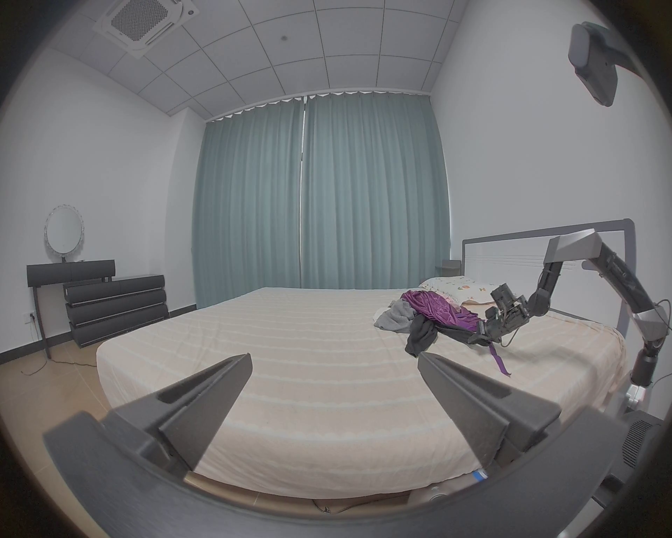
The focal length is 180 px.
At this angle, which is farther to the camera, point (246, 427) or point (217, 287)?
point (217, 287)

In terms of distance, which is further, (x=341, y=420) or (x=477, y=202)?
(x=477, y=202)

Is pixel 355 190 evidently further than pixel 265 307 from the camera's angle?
Yes

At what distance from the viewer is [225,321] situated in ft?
2.510

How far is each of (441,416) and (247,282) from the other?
7.365ft

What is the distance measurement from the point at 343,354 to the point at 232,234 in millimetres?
2151

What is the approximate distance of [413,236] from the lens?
6.202 ft

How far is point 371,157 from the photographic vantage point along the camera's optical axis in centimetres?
184.7

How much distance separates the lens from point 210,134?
201.7 centimetres

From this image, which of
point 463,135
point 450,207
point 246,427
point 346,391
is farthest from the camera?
point 450,207

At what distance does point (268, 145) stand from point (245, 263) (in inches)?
59.84

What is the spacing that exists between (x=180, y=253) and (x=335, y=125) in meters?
2.573

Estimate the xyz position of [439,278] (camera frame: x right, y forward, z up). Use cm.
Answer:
(89.9, 144.0, -8.1)

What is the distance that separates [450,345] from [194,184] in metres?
3.218

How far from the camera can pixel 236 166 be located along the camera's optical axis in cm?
200.8

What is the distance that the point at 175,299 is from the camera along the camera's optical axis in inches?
74.77

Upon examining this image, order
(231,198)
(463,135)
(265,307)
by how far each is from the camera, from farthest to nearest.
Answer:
(231,198) > (463,135) > (265,307)

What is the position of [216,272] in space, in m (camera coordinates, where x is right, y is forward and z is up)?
(-1.574, 2.137, -0.050)

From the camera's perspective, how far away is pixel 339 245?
196.0 cm

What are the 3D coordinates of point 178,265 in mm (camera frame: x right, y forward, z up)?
(-2072, 1941, 47)

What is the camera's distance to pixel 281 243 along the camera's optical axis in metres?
2.020

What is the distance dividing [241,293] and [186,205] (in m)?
1.460

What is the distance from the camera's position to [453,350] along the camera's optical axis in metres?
0.484
